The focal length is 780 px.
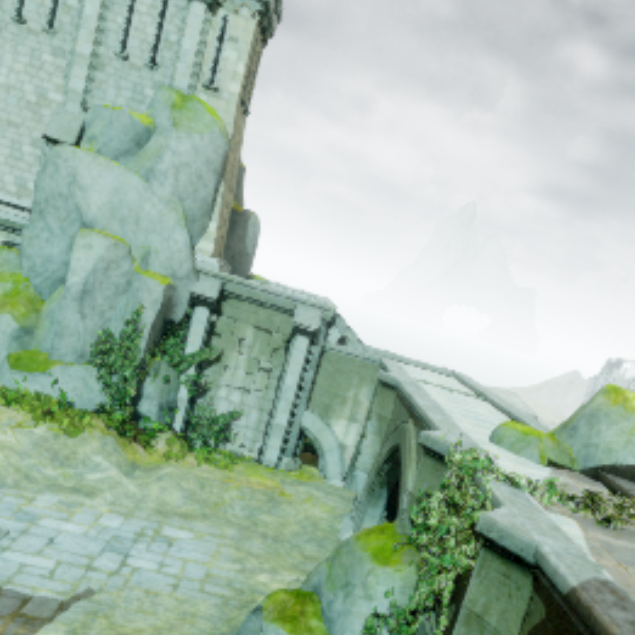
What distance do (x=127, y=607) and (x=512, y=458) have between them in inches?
319

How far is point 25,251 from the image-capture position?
2747 centimetres

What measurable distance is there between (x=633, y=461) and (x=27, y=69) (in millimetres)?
22818

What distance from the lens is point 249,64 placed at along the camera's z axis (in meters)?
29.0

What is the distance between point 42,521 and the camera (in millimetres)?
18211

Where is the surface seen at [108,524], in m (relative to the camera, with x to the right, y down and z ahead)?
(-5.03, 5.12, 19.04)

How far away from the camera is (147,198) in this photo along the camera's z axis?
26760mm

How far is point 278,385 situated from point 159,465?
214 inches

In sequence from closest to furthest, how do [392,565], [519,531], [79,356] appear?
[519,531], [392,565], [79,356]

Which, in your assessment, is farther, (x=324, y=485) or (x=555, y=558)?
(x=324, y=485)

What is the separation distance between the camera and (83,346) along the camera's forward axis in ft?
83.7

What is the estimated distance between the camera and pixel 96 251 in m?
25.3

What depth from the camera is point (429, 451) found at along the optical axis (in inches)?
545

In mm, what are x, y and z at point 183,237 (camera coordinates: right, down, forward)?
(-4182, -2328, 26994)

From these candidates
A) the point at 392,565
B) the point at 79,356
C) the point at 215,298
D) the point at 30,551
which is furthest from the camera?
the point at 215,298

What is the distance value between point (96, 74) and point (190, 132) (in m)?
3.72

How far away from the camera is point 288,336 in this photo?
28075mm

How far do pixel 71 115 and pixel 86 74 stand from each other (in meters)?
1.37

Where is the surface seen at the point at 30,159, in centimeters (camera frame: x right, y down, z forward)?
(-908, -474, 2806)

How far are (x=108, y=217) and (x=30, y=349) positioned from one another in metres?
4.86

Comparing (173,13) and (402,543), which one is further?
(173,13)

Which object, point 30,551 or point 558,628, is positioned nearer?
point 558,628

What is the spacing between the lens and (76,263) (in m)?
25.3
